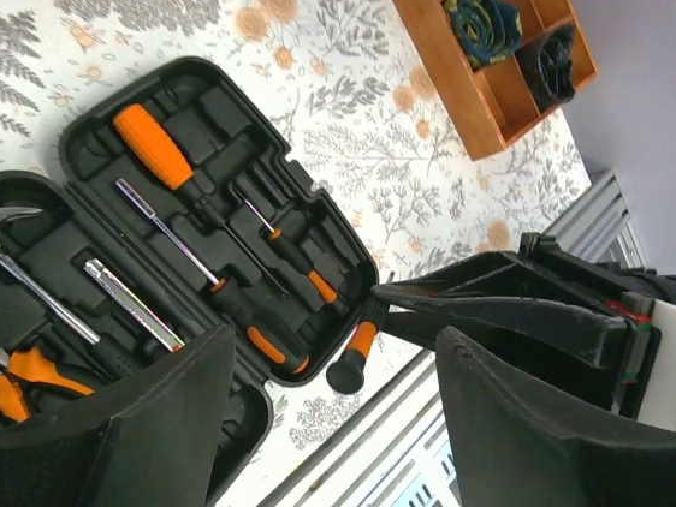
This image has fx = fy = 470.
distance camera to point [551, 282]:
22.5 cm.
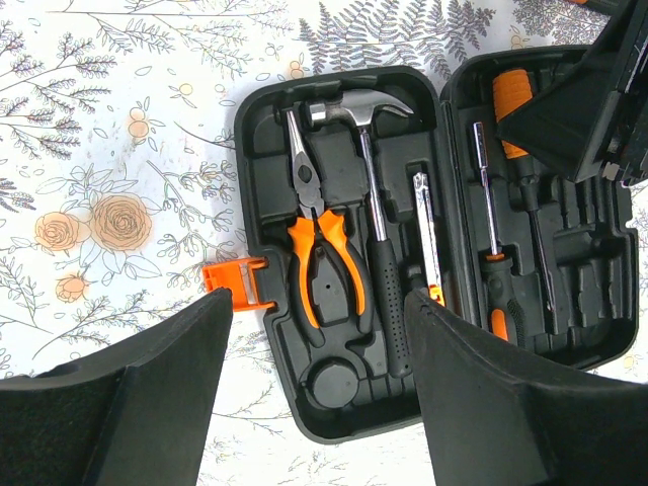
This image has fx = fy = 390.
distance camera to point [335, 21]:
28.3 cm.
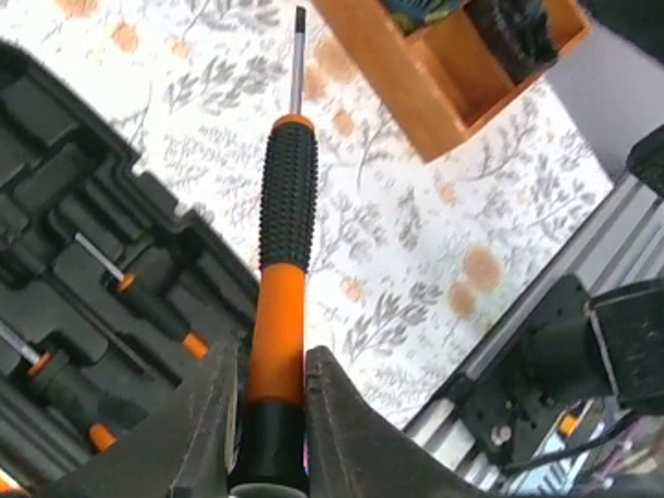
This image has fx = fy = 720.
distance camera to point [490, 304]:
57.9 cm.
